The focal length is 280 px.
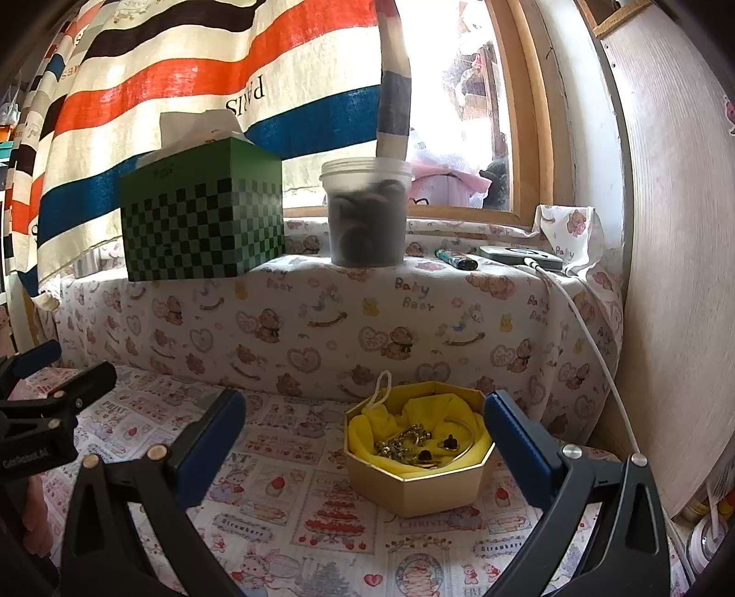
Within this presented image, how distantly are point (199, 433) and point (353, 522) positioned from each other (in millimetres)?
140

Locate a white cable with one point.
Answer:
(583, 326)

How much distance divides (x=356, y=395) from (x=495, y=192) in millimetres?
373

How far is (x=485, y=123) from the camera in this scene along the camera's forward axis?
0.352 meters

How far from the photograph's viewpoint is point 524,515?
0.140 m

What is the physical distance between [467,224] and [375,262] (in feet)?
0.510

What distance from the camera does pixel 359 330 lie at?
26.7 centimetres

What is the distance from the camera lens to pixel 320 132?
269 millimetres

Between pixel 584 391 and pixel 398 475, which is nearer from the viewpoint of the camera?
pixel 398 475

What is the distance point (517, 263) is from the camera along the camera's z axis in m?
0.267

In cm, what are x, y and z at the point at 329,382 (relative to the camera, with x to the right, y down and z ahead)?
(-3.8, 7.6, 28.9)

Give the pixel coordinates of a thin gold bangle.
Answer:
(466, 436)

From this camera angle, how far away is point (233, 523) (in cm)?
13.6

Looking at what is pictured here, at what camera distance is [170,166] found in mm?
203

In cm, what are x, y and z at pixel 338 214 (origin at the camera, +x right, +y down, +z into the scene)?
(-2.6, -9.1, 25.8)

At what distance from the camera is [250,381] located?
0.303m

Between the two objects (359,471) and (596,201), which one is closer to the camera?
(359,471)

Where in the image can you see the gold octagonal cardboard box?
(415, 477)

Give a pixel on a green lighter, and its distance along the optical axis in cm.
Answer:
[452, 259], 27.3 cm

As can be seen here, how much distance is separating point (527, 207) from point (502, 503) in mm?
386

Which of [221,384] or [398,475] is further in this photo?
[221,384]
